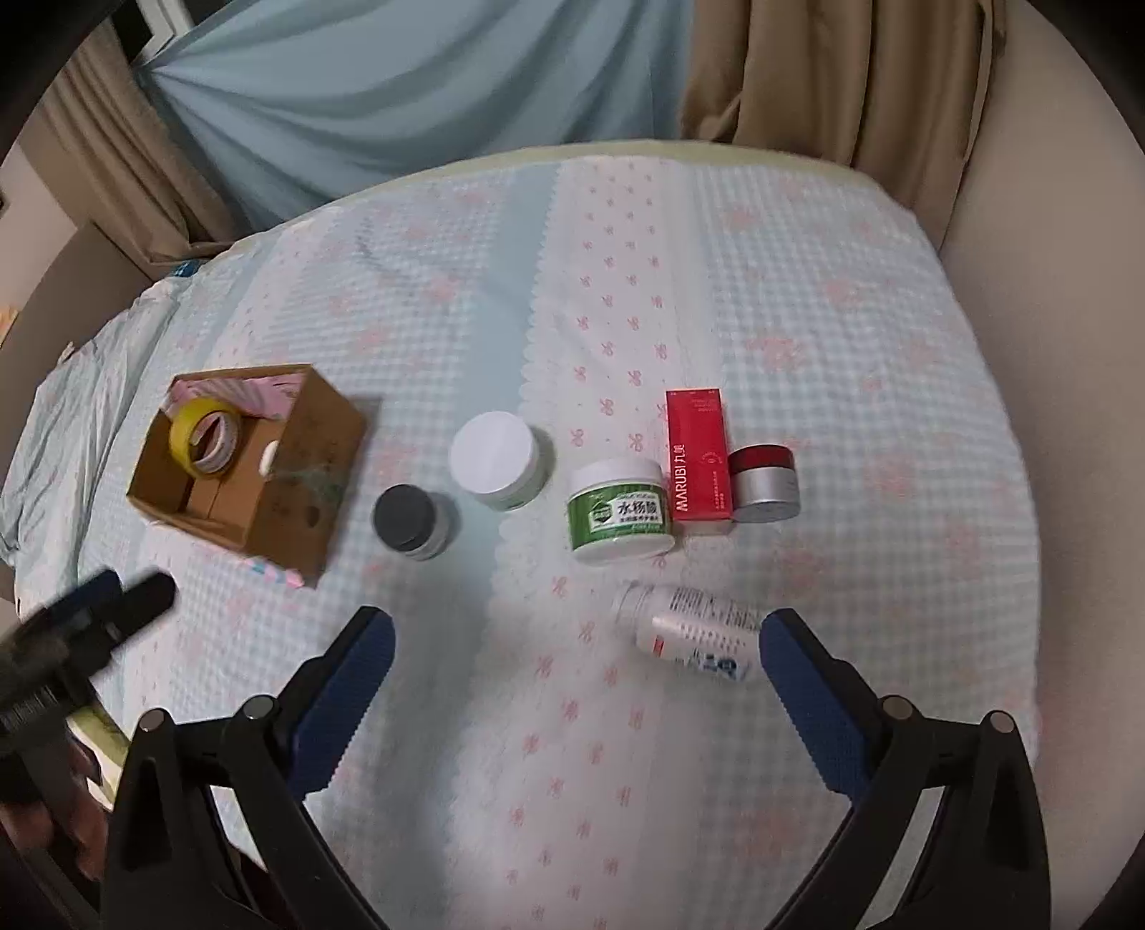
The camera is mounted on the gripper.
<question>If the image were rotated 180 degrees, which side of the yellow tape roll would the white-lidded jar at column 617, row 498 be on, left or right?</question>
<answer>left</answer>
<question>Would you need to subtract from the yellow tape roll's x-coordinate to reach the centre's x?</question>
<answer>no</answer>
